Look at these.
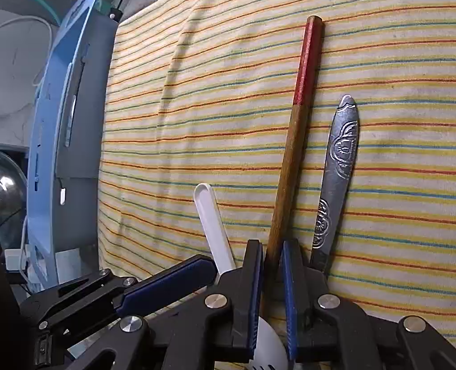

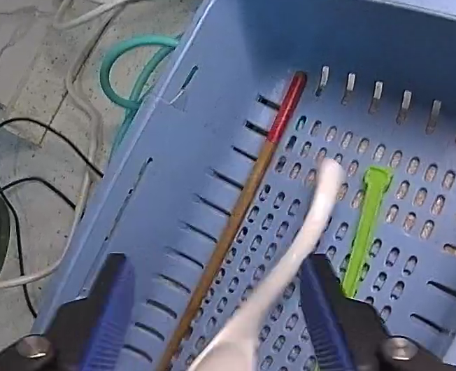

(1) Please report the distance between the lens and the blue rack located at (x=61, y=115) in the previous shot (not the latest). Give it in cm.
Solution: ~21.7 cm.
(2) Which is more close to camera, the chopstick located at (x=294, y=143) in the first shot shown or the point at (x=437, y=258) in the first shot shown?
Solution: The point at (x=437, y=258) in the first shot shown.
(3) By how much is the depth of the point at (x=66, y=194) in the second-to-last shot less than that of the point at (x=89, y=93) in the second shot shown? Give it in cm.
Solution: 15.0 cm.
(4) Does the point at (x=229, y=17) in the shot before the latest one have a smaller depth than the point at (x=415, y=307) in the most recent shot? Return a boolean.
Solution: True
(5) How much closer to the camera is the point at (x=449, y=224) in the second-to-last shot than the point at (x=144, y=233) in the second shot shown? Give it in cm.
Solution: 16.0 cm.
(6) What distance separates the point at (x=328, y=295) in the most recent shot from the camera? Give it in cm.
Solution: ~10.0 cm.
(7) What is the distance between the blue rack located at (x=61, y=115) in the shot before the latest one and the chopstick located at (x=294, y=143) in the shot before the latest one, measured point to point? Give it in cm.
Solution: ~21.6 cm.
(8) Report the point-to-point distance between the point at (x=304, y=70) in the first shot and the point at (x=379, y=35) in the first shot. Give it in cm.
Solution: ~3.8 cm.
